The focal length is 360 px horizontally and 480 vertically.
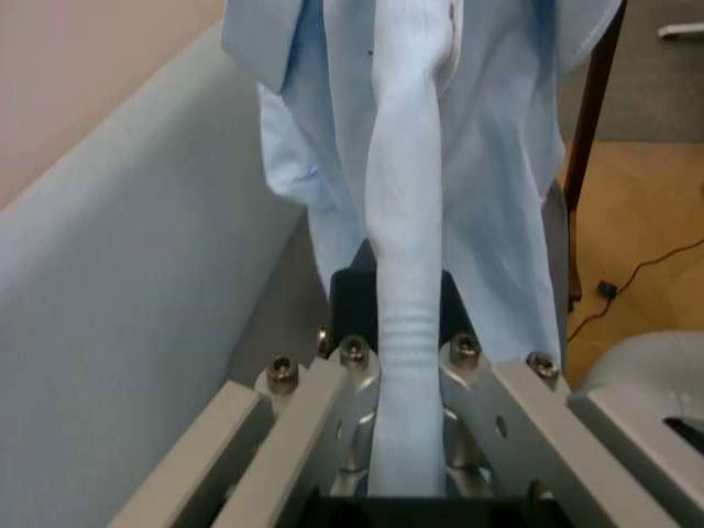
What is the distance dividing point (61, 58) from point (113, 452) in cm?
46.8

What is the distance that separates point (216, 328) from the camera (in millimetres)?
726

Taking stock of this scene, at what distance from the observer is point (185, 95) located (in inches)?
26.09

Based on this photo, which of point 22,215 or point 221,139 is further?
point 221,139

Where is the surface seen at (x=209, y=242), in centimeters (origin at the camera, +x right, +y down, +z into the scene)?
(-27.0, -3.4, 69.7)

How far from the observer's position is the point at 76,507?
1.668 ft

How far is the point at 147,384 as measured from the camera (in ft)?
1.97

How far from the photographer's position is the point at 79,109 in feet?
1.92

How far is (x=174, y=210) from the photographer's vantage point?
2.068 feet

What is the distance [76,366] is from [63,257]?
11.6 centimetres

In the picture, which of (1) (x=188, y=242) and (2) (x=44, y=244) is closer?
(2) (x=44, y=244)

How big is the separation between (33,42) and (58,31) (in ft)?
0.13

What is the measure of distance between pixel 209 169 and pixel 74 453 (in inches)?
15.97

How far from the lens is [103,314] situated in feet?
1.74

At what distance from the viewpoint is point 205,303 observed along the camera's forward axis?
0.69 meters

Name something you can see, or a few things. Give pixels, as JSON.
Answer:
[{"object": "shirt", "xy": [407, 219]}]

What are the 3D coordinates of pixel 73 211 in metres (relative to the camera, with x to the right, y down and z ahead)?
(-0.393, -0.058, 0.508)
